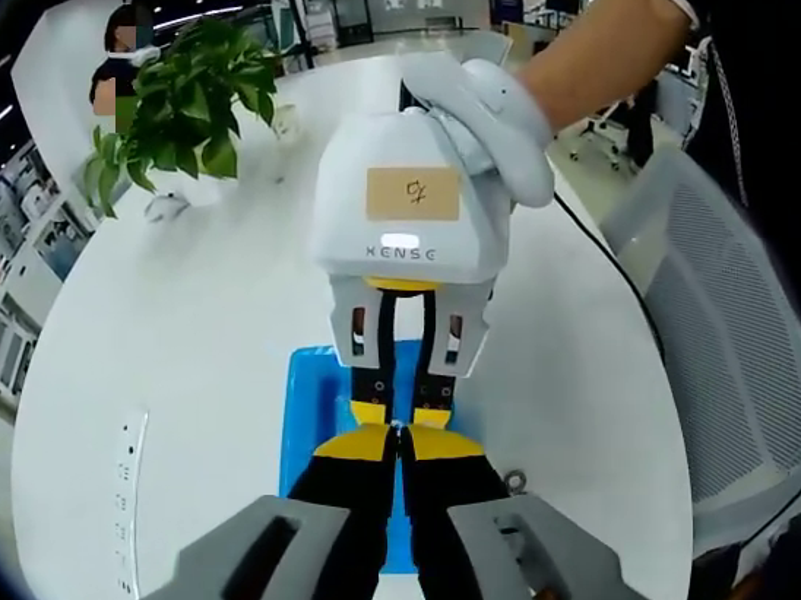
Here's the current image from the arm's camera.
- Suppose the picture is rotated 270 degrees clockwise. Is the leafy potted plant then in the bottom or top half?
= bottom
- Is the strip of image to the left of the leafy potted plant wider than the strip to its right?
= no
